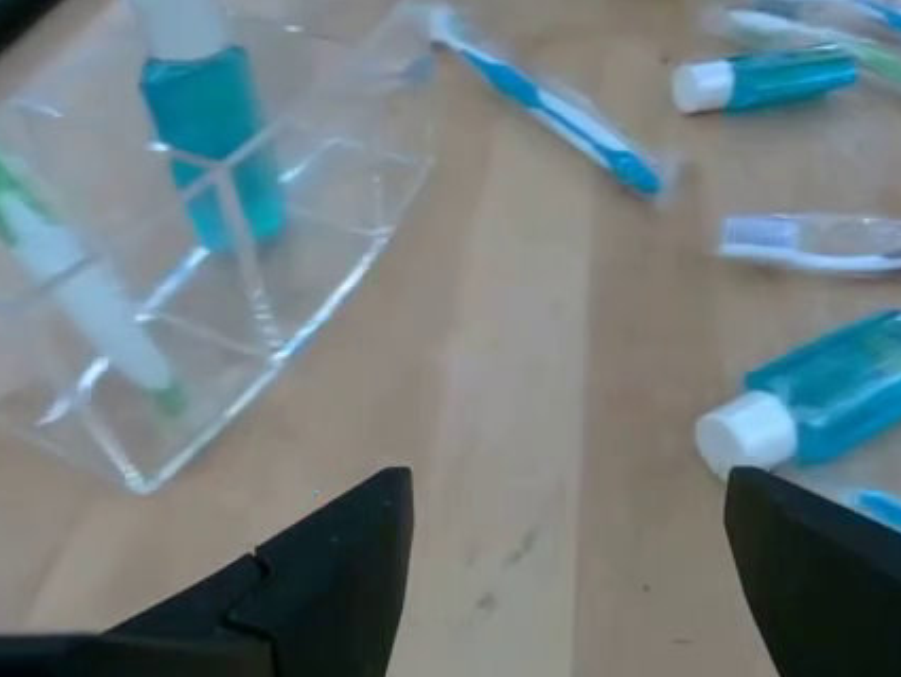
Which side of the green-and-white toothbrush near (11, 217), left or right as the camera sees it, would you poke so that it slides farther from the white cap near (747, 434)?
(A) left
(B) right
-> (B)
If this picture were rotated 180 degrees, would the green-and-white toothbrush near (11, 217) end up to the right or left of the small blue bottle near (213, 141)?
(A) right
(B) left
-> (A)
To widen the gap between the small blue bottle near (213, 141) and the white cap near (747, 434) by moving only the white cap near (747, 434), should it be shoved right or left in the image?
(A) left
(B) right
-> (B)
